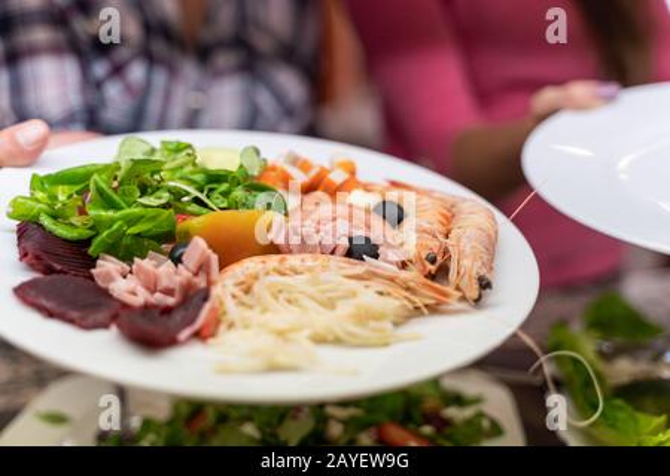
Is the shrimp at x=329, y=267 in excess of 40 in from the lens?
No
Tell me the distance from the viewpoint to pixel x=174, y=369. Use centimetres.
60.9
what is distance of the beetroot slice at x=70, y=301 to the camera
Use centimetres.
64.2
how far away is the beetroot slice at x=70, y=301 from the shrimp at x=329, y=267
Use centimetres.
12.8
